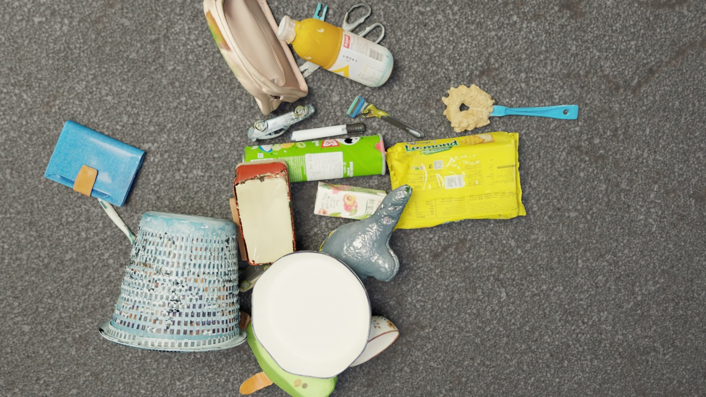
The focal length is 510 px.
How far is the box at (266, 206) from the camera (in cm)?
81.9
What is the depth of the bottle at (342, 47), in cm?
80.3
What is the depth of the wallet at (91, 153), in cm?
84.4
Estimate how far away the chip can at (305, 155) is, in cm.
85.9
